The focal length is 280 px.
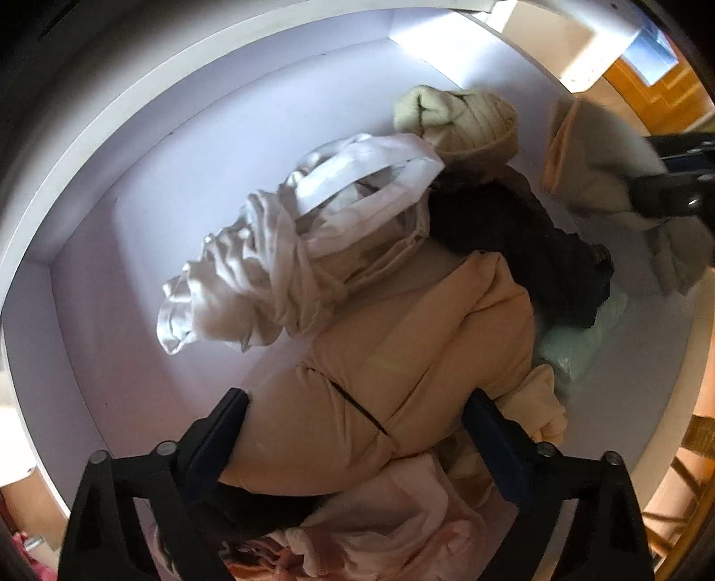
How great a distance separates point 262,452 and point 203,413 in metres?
0.08

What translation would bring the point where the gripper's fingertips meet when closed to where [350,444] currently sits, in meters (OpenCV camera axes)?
(-0.002, 0.012, -0.042)

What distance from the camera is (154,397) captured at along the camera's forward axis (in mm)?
138

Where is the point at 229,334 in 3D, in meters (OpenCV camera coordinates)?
(-0.047, 0.009, 0.094)

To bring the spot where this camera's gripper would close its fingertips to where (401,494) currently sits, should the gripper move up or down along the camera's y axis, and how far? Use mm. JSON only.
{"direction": "down", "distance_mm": 39}

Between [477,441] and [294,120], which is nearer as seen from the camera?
[477,441]

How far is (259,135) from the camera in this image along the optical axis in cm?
16.1

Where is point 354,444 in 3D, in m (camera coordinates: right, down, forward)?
(-0.001, 0.047, 0.089)

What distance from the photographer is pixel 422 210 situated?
122 mm

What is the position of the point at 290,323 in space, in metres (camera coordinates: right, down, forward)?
(-0.025, 0.005, 0.103)

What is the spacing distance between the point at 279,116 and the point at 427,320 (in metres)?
0.18

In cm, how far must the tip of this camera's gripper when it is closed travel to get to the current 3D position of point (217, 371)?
8.2

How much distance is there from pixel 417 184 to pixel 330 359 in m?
0.07

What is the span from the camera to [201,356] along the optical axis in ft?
0.47

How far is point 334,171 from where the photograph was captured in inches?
3.53

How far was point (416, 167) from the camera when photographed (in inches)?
3.60

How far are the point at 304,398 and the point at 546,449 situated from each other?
84mm

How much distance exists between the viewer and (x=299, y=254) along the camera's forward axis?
0.308ft

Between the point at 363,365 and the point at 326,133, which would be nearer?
the point at 363,365

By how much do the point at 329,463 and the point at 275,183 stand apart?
15.8 cm

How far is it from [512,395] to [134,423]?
0.764 feet

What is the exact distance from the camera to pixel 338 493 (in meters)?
0.10

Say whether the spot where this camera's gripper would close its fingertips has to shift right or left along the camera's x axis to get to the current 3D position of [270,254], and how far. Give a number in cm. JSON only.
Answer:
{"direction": "left", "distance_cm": 2.9}

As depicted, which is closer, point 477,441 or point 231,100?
point 477,441

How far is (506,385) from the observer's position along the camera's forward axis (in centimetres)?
10.5
